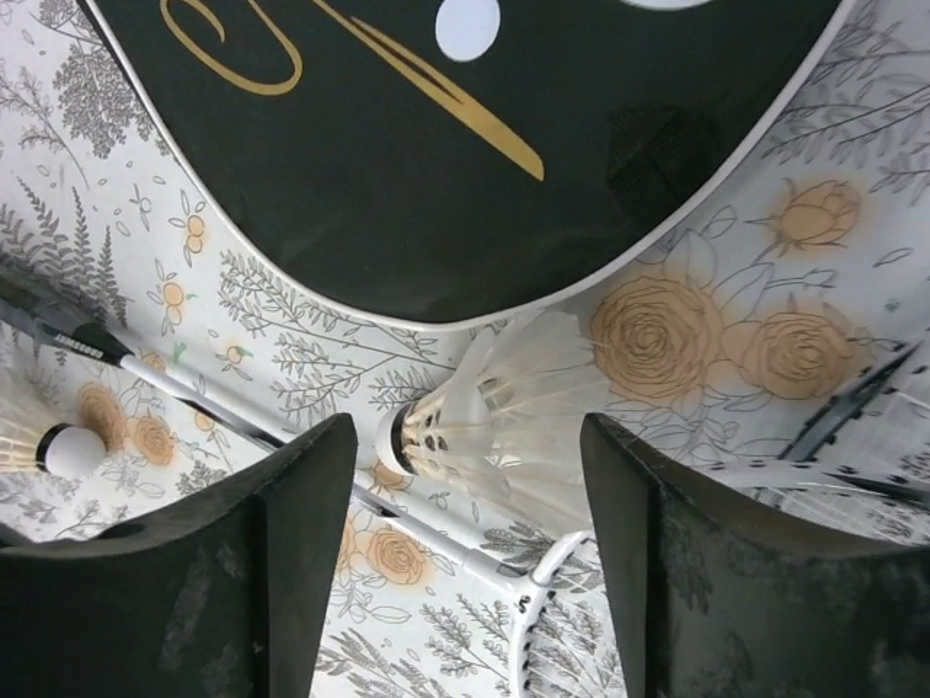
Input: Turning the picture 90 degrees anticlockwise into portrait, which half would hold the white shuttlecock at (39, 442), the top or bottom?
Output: bottom
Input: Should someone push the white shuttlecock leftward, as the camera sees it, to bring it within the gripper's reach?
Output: no
